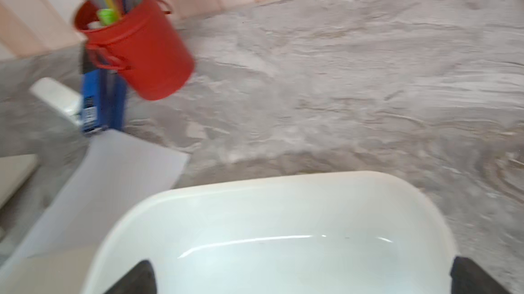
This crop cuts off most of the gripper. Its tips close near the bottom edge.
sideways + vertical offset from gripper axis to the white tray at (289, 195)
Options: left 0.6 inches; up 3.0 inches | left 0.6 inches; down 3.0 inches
left 0.6 inches; down 3.0 inches
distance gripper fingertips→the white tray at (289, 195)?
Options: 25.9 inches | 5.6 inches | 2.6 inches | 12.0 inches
5.6 inches
